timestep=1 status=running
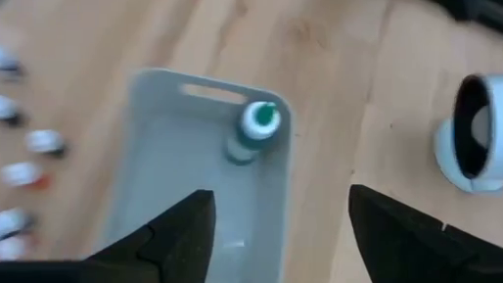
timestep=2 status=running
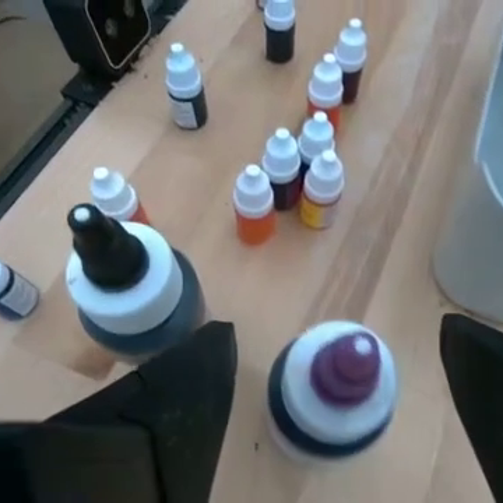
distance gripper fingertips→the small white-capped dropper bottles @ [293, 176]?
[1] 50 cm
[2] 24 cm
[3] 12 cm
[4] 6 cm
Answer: 3
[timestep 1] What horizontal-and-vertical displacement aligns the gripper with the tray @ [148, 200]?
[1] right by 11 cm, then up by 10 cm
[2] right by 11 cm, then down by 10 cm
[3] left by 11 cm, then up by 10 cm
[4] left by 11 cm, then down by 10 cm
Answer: 4
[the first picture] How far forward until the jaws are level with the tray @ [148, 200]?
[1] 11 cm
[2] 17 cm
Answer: 2
